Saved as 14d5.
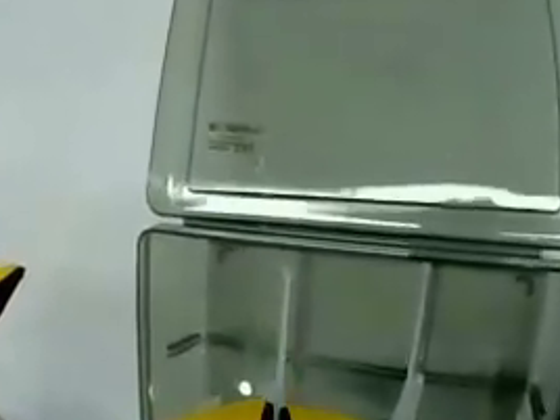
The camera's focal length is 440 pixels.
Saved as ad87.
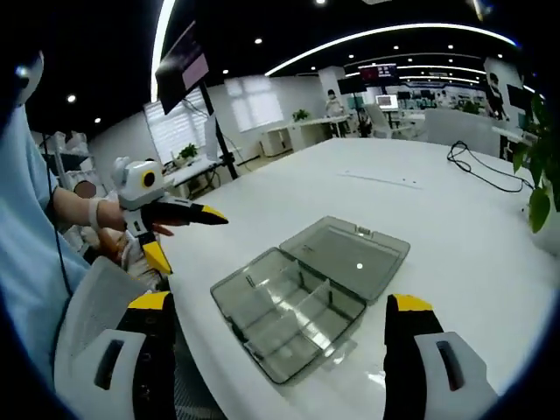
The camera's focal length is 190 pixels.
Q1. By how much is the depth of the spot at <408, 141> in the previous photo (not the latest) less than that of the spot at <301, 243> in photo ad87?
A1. 5.7 inches.

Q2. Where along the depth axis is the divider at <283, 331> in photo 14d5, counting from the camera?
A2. 7.5 inches.

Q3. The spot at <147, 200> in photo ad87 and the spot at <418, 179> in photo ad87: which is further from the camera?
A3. The spot at <418, 179> in photo ad87.

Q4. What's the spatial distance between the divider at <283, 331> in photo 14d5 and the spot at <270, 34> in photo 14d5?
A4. 4.9 inches.

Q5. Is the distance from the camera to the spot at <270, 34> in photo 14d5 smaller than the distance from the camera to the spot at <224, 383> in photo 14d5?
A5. Yes.

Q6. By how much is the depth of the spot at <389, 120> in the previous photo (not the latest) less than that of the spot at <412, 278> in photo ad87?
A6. 1.8 inches.

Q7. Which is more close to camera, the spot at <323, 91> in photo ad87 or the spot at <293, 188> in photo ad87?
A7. The spot at <293, 188> in photo ad87.

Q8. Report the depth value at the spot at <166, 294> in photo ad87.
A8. 3.4 inches.

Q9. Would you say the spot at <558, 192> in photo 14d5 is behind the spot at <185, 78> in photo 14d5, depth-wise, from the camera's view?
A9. No.

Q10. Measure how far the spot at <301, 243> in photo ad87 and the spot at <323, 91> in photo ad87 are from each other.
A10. 271.4 inches.

